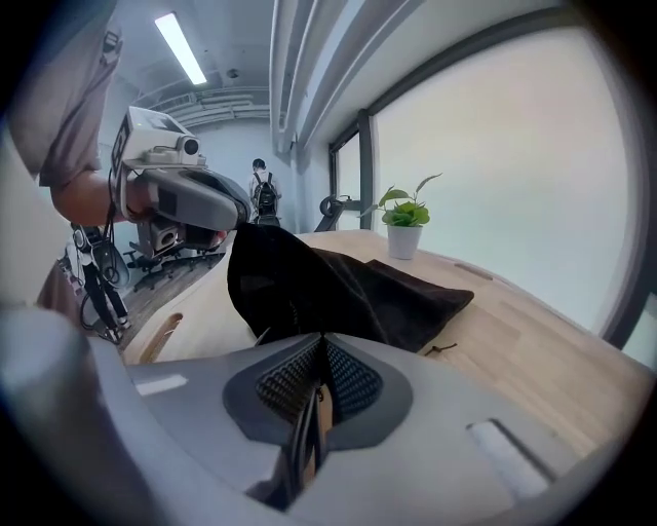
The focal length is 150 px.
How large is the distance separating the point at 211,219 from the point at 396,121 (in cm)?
137.8

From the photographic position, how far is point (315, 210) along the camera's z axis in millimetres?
2191

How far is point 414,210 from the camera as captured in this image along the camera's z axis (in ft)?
1.263

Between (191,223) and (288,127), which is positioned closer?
(191,223)

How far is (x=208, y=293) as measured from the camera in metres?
0.281

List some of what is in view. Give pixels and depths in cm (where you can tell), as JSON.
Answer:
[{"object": "strip light", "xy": [183, 46]}, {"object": "backpack", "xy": [264, 190], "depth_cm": 185.5}]

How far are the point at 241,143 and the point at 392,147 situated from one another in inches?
112.54

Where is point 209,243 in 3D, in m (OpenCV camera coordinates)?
(-0.115, -0.014, 0.130)

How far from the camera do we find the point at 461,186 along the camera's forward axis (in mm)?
590

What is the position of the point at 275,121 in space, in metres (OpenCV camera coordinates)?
(-0.653, -1.724, 1.523)

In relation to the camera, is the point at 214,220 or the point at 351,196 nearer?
the point at 214,220

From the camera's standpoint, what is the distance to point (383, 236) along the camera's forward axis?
0.728 metres

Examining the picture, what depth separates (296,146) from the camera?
2333mm

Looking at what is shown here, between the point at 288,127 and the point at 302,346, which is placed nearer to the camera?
the point at 302,346

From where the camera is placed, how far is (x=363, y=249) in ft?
1.830

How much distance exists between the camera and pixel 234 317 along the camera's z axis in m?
0.215

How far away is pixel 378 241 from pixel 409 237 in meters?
0.242

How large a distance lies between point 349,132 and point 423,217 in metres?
1.618
